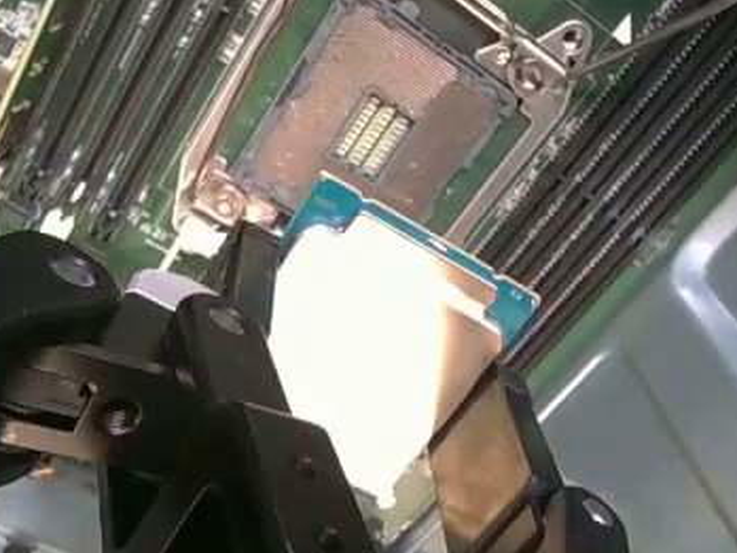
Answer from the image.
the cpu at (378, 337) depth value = 14.3 cm
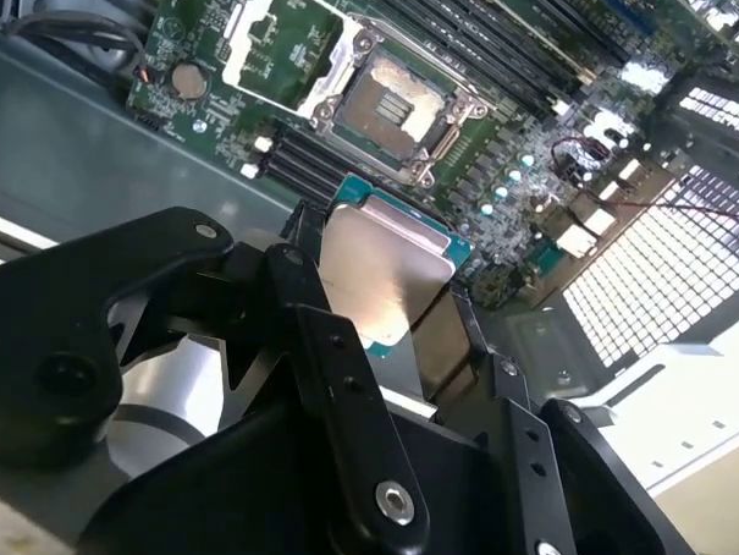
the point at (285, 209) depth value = 32.8 cm
